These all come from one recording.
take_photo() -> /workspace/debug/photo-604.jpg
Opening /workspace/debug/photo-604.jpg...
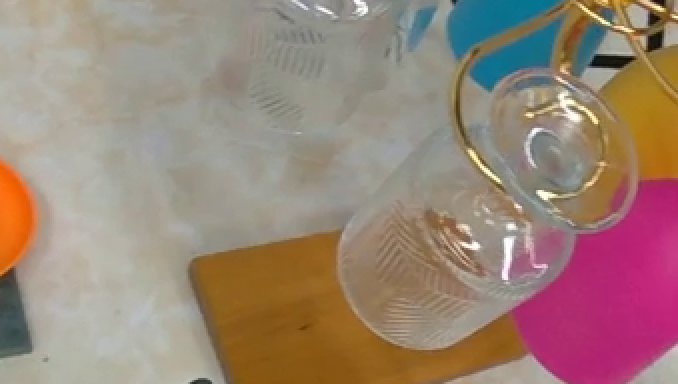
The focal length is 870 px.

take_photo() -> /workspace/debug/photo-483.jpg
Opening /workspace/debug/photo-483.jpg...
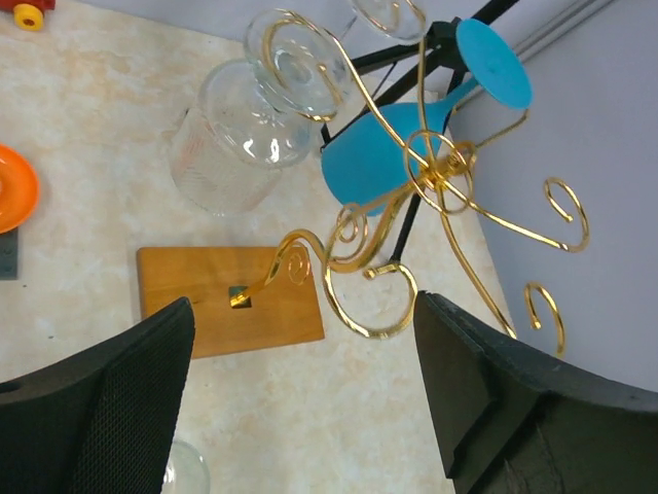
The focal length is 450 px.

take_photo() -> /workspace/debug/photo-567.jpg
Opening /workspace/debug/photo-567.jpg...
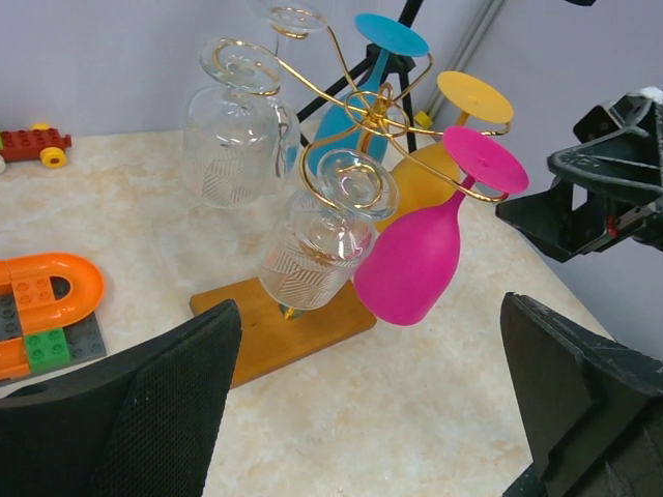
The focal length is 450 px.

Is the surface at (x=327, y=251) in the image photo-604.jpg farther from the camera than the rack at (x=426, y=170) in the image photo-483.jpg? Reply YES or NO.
YES
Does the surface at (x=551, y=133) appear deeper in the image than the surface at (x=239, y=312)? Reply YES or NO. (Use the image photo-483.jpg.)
YES
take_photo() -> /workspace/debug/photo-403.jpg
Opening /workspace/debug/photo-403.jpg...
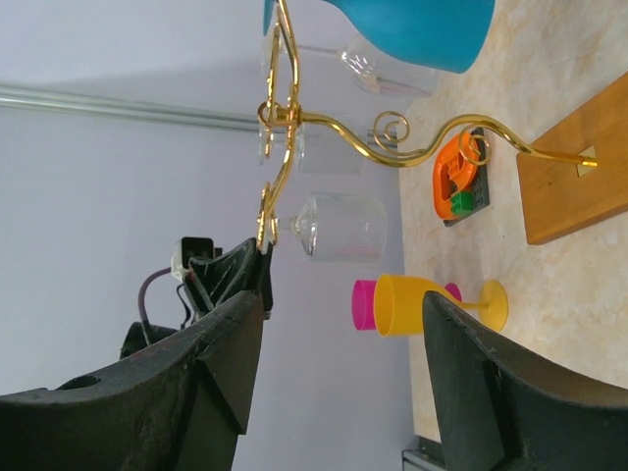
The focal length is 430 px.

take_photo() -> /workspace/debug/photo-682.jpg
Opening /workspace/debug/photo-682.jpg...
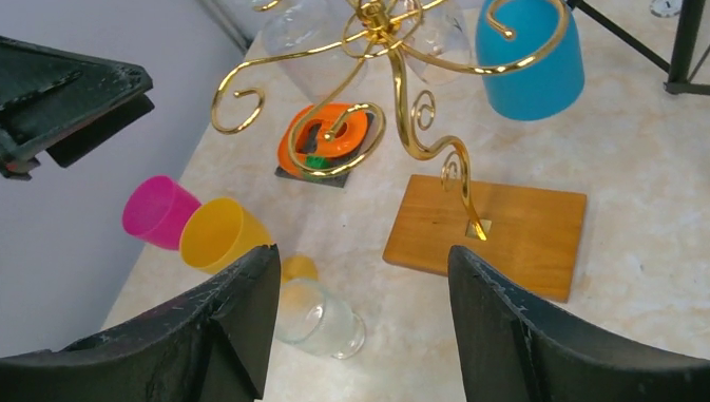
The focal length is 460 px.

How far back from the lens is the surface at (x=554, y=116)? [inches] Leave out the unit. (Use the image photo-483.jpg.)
32.5
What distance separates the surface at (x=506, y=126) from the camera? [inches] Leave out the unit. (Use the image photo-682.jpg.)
23.3
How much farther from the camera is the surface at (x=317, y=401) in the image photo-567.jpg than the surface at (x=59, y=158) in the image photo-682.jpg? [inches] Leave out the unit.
8.4
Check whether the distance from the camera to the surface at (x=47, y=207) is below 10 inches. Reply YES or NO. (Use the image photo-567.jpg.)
NO
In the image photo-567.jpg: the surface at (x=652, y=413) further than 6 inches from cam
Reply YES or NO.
NO
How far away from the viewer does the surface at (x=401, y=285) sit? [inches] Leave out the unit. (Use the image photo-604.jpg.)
12.1
